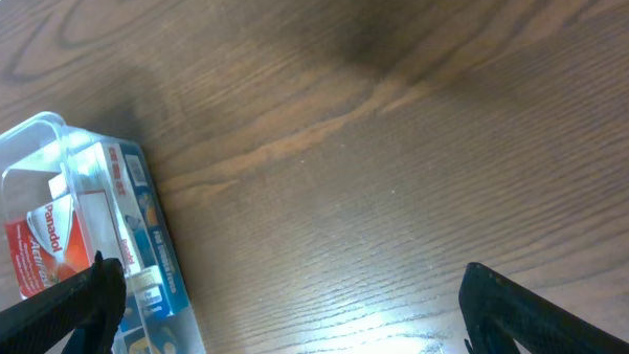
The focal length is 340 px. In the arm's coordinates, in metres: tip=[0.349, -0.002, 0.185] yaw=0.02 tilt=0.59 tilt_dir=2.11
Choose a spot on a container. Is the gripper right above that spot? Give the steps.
Container: at (49, 164)
Going straight down, the gripper lands at: (367, 223)
Error right in the picture: about -0.296 m
Error up in the picture: about 0.048 m
Picture right, in the arm's axes = (cos(yaw), sin(yaw)) = (cos(0.02), sin(0.02)) = (1.000, 0.020)
Picture up, in the arm's axes = (-sin(yaw), cos(yaw)) = (-0.020, 1.000)
Move = error right * picture right + error up * picture up = -0.296 * (1.000, 0.020) + 0.048 * (-0.020, 1.000) = (-0.297, 0.042) m
Target = tip + move = (0.349, -0.002) + (-0.297, 0.042) = (0.052, 0.040) m
Length of the move = sqrt((-0.297)^2 + 0.042^2) = 0.300 m
Lined up (within 0.02 m)? 0.300 >= 0.02, so no
